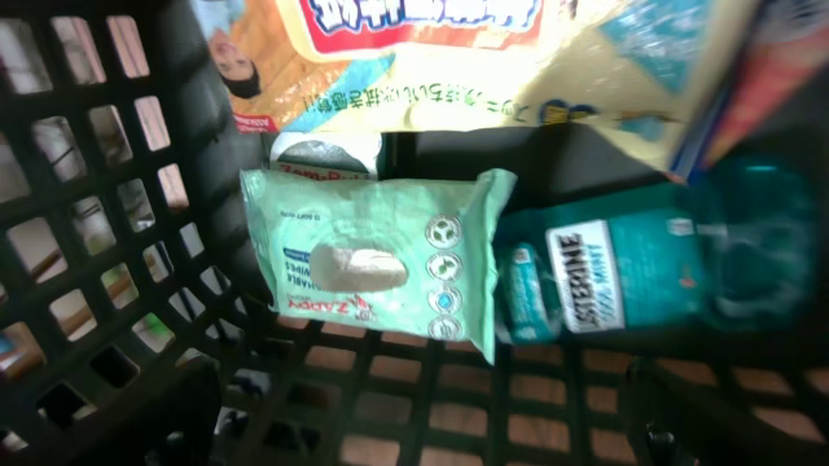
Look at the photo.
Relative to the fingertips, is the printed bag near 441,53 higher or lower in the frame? higher
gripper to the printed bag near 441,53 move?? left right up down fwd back right 9 mm / up 64 mm / forward 92 mm
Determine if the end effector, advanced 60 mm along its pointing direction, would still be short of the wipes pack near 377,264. yes
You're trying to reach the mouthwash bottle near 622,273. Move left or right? right
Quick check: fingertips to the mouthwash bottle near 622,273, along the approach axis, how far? 84 mm
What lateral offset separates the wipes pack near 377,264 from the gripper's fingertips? left 16 mm
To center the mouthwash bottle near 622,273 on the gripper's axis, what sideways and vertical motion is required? right 89 mm / down 23 mm
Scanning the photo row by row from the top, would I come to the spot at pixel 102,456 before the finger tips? no
